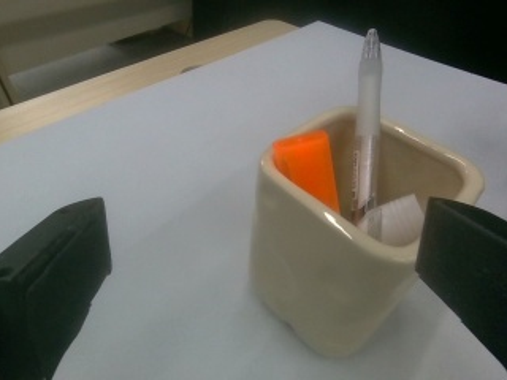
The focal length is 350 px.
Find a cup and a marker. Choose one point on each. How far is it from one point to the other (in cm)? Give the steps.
Cup: at (335, 277), depth ~ 14.4 cm
Marker: at (308, 168), depth ~ 14.7 cm
Gap in the image plane ~ 4.7 cm
Depth gap = 14.7 - 14.4 = 0.3 cm
Straight-line distance = sqrt(gap in the image plane**2 + depth gap**2) = sqrt(4.7**2 + 0.3**2) = 4.7 cm
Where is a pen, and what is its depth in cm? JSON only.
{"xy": [368, 119], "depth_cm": 16.7}
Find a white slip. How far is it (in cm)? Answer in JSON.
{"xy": [400, 219], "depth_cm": 17.0}
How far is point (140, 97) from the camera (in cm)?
39.4
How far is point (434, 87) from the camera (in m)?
0.42
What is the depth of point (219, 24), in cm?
144.9
